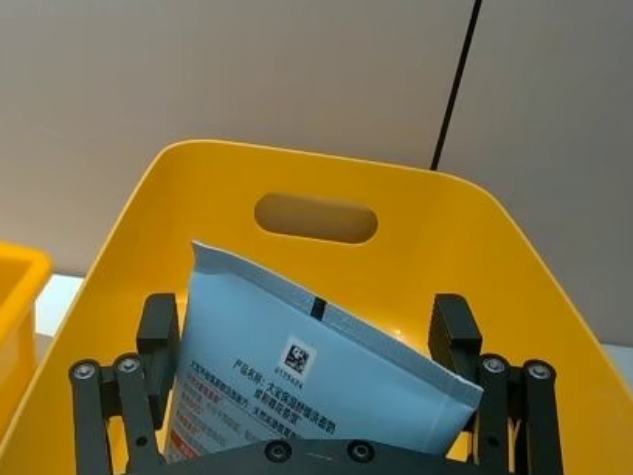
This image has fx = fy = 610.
closer to viewer the surface at x=287, y=435 vs the surface at x=363, y=22: The surface at x=287, y=435.
distance between the surface at x=30, y=345 and the surface at x=453, y=83: 285mm.
the surface at x=548, y=457 distance to camera: 136mm.
3D distance between the surface at x=548, y=457 and the surface at x=13, y=193: 370mm.
distance the surface at x=511, y=72 to the surface at x=363, y=22: 94mm.
